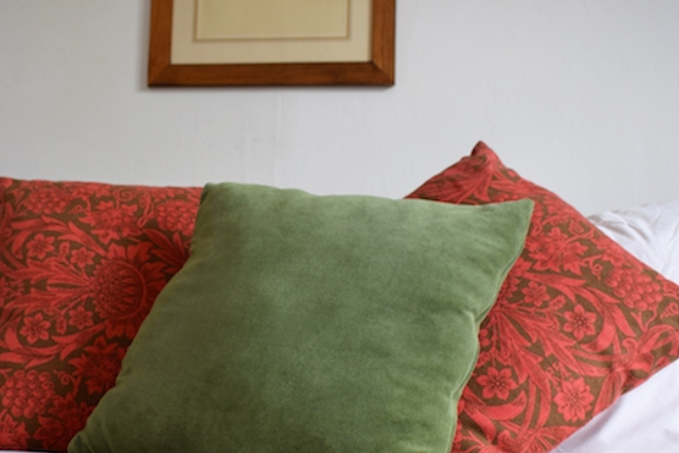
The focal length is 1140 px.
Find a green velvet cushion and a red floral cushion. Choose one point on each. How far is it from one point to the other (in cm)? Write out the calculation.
Green velvet cushion: at (312, 344), depth ~ 137.8 cm
Red floral cushion: at (554, 331), depth ~ 150.3 cm
Offset in the image plane ~ 32.5 cm
Depth offset = 150.3 - 137.8 = 12.5 cm
Straight-line distance = sqrt(offset in the image plane**2 + depth offset**2) = sqrt(32.5**2 + 12.5**2) = 34.8 cm
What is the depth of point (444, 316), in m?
1.39
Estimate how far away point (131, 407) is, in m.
1.45
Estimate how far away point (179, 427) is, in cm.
140.7
